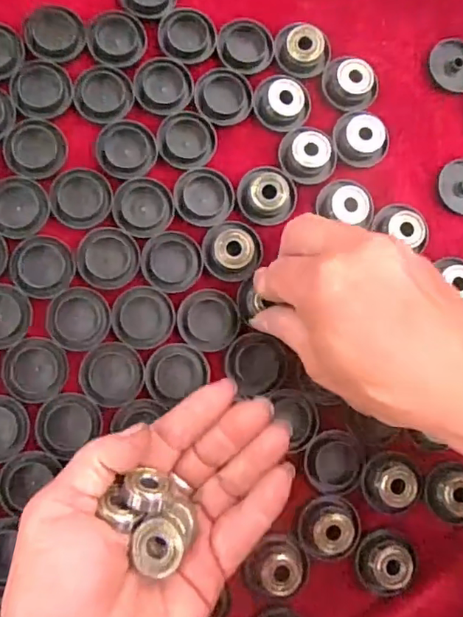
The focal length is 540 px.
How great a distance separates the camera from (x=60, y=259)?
27.9cm

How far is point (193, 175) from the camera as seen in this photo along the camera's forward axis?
29.1cm

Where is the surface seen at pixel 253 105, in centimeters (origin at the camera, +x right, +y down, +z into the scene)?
(1.2, -11.7, 30.4)

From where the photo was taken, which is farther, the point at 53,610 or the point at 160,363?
the point at 160,363

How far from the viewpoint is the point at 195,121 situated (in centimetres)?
29.7

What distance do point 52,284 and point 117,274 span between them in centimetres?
3.4

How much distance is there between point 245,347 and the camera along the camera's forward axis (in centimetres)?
28.9

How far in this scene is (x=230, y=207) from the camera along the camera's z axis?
0.30m

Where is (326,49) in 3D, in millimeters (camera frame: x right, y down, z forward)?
(56, -152, 312)

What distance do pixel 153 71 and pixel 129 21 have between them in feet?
0.10

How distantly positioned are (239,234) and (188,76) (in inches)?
3.78

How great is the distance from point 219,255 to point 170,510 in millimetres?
129

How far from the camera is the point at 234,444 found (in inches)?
9.51

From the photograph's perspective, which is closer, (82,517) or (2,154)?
(82,517)

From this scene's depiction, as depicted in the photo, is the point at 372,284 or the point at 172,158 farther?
the point at 172,158

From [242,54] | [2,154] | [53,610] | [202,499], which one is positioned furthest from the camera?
[242,54]

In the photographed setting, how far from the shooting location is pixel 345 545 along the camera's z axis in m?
0.28

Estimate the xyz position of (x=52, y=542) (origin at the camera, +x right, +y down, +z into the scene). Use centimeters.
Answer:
(-6.6, 8.6, 19.6)

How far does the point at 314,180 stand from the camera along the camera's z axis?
1.006 feet

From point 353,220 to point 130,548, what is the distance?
0.20m

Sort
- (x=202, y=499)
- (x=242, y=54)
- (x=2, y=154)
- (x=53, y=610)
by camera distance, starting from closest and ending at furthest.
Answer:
1. (x=53, y=610)
2. (x=202, y=499)
3. (x=2, y=154)
4. (x=242, y=54)

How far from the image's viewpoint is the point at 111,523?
0.22 metres

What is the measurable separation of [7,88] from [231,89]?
123 mm
